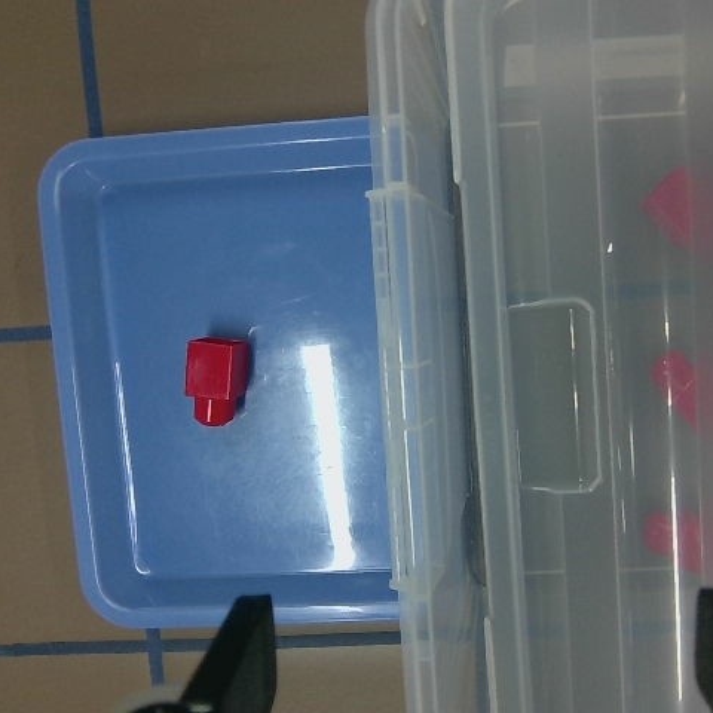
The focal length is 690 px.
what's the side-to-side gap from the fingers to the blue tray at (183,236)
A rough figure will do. Left 18 centimeters.
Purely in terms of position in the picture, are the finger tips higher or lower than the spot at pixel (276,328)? Lower.
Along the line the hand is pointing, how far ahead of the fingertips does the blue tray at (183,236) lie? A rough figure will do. About 33 centimeters.
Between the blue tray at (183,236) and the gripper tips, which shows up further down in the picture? The gripper tips.
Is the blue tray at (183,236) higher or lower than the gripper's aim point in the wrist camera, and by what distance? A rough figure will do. Up 11 centimeters.
